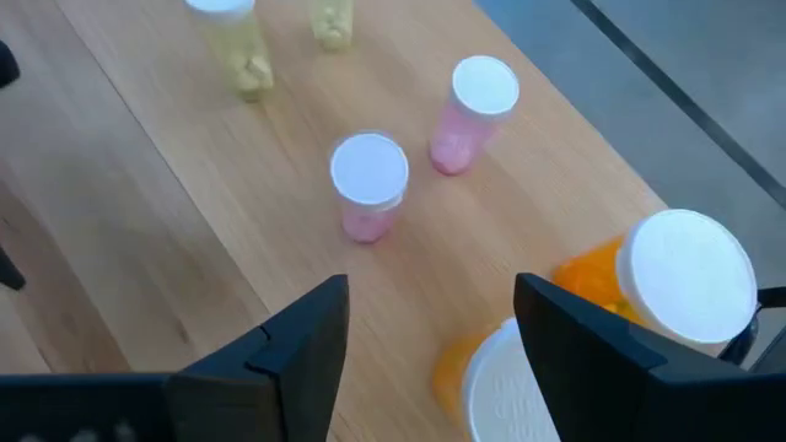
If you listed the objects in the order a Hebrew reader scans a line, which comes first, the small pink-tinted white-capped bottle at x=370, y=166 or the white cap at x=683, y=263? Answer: the white cap
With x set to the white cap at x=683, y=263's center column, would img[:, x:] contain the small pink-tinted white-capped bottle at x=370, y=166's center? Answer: no
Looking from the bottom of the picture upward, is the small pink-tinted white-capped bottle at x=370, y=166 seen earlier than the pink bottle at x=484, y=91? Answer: yes
